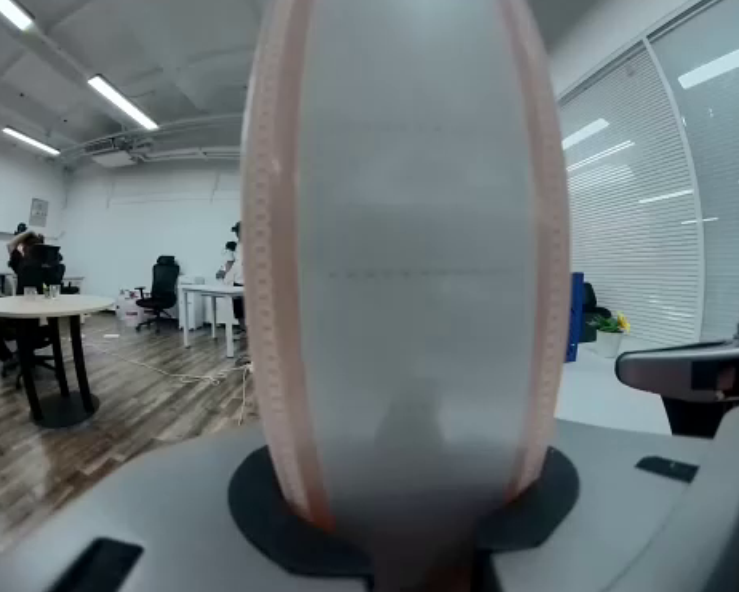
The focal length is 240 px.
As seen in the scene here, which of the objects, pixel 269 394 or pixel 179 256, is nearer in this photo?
pixel 269 394

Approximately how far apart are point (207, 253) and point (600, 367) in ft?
14.23

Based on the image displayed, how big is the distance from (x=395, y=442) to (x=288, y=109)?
99 mm

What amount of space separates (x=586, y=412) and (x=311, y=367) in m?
0.59

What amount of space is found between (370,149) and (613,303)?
1.55m

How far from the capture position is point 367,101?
51 millimetres

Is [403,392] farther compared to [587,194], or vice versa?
[587,194]

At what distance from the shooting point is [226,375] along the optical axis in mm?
2038

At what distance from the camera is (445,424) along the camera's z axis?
0.06 metres

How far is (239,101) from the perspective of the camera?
2678mm

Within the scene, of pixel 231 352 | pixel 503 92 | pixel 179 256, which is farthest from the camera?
pixel 179 256

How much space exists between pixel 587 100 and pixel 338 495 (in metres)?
2.08

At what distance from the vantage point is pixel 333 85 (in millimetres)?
51

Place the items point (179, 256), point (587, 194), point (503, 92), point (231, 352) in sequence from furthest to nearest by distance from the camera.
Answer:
point (179, 256), point (231, 352), point (587, 194), point (503, 92)

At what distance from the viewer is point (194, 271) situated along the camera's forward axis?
10.913 feet

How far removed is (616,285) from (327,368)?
154.4 cm

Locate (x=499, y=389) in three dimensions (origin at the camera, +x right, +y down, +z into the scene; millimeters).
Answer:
(36, 27, 61)

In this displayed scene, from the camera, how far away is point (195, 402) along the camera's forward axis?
4.882ft

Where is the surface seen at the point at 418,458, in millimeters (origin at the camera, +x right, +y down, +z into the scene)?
(14, 51, 67)

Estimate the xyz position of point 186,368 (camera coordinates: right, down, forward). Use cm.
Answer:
(-174.2, 70.0, 200.8)

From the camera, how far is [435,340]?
60 millimetres

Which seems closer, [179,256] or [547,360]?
[547,360]

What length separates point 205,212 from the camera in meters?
3.27
